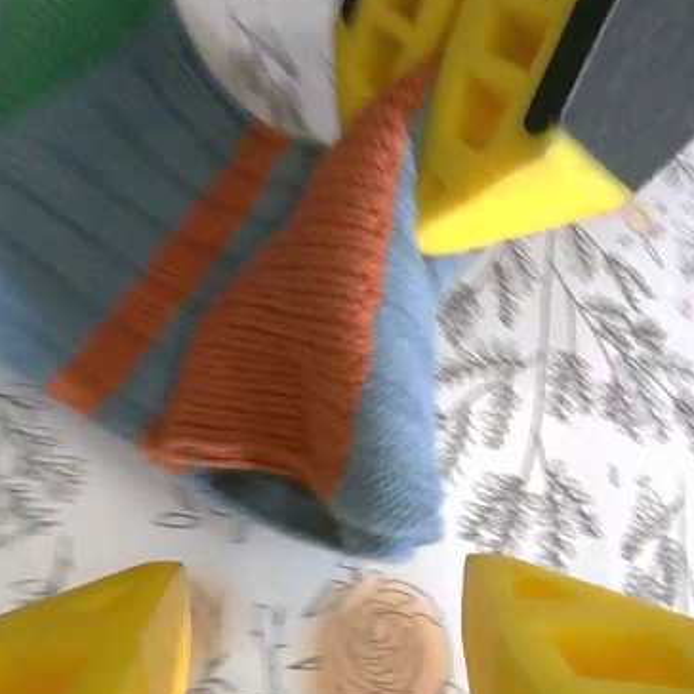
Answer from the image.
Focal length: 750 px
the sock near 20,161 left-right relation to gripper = left
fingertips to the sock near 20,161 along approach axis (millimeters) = 71
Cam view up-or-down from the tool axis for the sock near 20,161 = up
